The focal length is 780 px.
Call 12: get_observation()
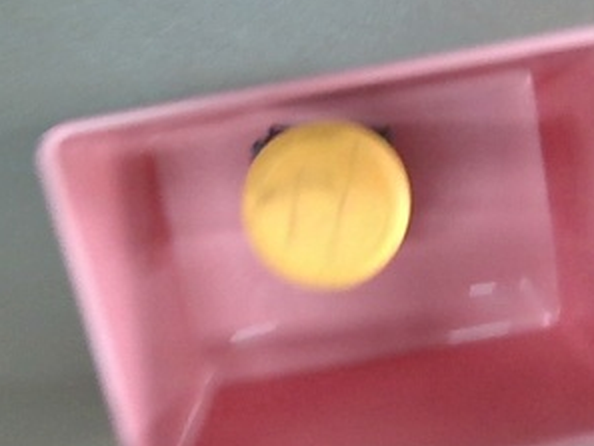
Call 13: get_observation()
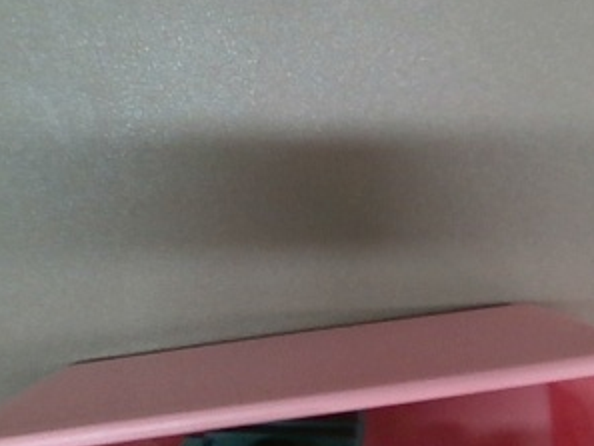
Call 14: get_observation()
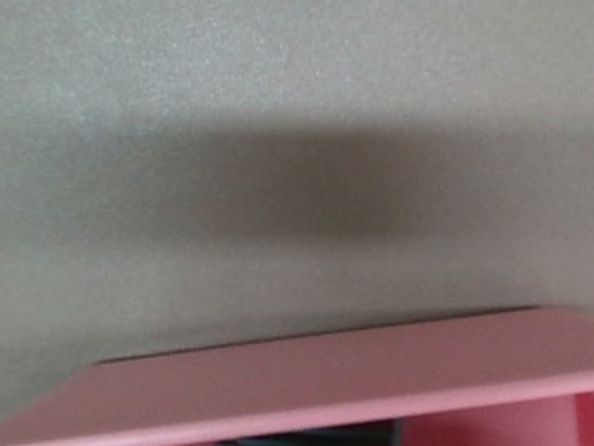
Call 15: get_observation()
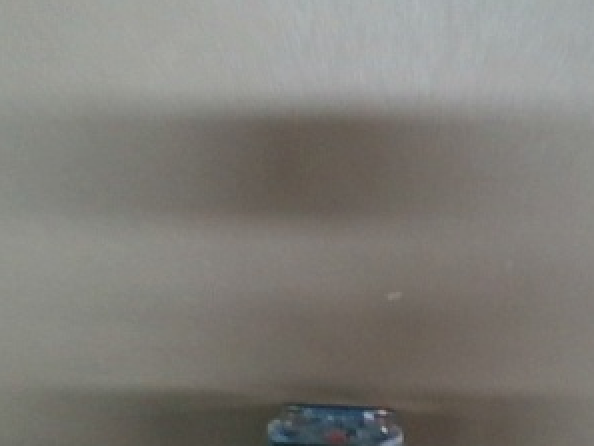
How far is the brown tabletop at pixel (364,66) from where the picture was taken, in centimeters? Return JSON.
{"estimate_cm": 20.4}
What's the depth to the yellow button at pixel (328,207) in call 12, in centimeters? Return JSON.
{"estimate_cm": 17.6}
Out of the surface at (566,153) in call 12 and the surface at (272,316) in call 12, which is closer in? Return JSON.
{"estimate": "surface at (566,153) in call 12"}
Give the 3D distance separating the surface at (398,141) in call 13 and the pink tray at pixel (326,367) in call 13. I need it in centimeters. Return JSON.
{"estimate_cm": 6.7}
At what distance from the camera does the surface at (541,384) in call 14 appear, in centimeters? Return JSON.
{"estimate_cm": 13.1}
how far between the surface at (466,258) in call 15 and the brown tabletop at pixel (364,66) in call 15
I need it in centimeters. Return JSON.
{"estimate_cm": 5.9}
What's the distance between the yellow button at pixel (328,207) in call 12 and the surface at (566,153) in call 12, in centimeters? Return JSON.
{"estimate_cm": 9.4}
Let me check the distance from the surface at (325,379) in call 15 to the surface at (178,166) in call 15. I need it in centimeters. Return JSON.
{"estimate_cm": 7.2}
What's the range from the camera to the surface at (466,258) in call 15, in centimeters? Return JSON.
{"estimate_cm": 21.1}
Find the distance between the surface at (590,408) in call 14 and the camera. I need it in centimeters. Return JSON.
{"estimate_cm": 19.1}
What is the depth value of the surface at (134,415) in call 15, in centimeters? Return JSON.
{"estimate_cm": 22.7}
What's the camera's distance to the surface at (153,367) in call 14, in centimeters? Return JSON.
{"estimate_cm": 18.4}
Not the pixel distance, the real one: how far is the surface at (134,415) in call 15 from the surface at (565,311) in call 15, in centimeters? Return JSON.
{"estimate_cm": 12.6}
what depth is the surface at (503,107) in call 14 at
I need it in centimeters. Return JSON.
{"estimate_cm": 19.2}
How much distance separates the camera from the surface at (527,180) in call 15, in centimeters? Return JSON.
{"estimate_cm": 20.5}
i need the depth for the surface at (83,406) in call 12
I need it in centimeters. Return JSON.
{"estimate_cm": 27.7}
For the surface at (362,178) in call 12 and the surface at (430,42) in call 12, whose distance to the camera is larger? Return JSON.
{"estimate": "surface at (430,42) in call 12"}
